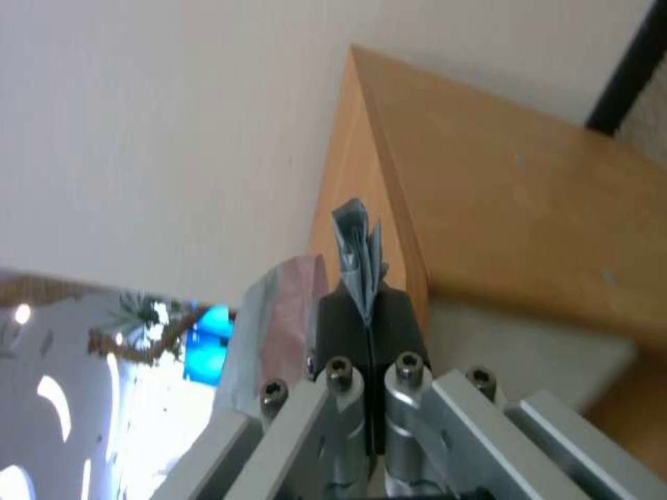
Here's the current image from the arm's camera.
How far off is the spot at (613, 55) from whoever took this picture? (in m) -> Approx. 0.482 m.
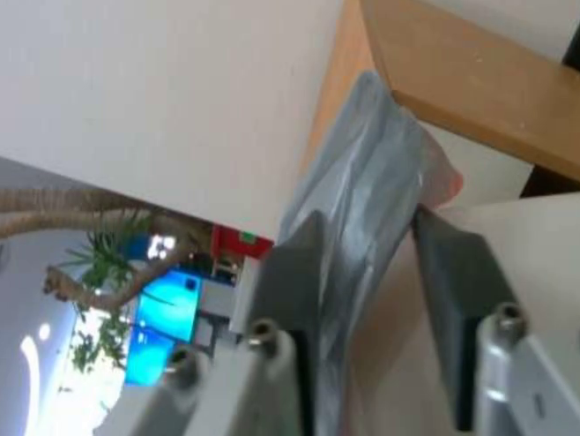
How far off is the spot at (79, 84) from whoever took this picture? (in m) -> Approx. 0.742 m.
